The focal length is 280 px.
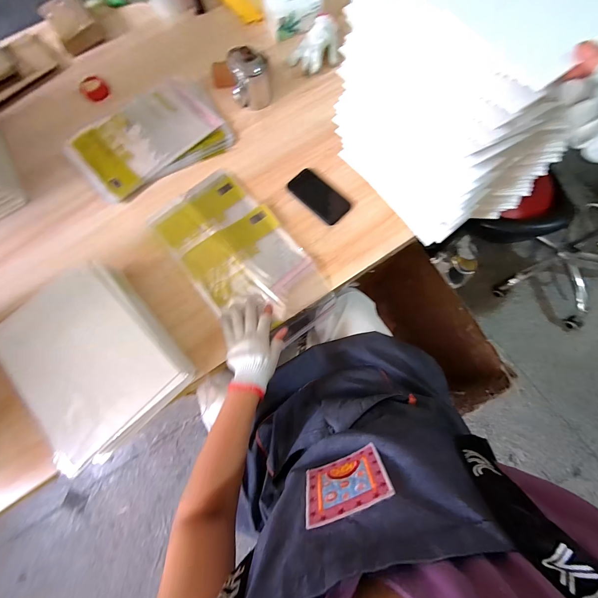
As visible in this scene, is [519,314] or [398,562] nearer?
[398,562]

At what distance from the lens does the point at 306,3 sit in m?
0.716

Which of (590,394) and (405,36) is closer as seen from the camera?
(405,36)

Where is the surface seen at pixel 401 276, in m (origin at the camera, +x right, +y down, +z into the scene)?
(0.393, -0.085, 1.078)

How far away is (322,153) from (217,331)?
482 millimetres

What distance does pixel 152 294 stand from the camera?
58.0 cm

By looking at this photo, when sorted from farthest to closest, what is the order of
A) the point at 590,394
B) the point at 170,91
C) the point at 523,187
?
the point at 590,394, the point at 170,91, the point at 523,187

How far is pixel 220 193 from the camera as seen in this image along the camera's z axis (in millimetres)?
651

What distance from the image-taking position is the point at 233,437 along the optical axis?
1.357 feet

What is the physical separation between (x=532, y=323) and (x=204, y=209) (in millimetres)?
1583

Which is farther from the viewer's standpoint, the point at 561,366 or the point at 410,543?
the point at 561,366

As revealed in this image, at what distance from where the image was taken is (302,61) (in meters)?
0.716

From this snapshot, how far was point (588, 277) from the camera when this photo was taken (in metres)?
1.254

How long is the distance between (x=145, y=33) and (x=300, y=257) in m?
0.817

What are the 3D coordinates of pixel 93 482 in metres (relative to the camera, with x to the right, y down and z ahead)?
(-0.877, 0.782, 1.196)

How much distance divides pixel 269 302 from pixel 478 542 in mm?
464

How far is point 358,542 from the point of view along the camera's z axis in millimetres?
207

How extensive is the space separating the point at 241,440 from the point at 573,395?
1.601 meters

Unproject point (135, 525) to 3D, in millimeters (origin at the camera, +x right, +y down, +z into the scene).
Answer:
(-684, 946, 1172)

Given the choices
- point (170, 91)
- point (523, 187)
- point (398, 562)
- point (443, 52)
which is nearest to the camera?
point (398, 562)

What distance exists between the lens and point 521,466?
1.163 meters

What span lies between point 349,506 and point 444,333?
3.064ft

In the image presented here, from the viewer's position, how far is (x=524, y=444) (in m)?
1.198
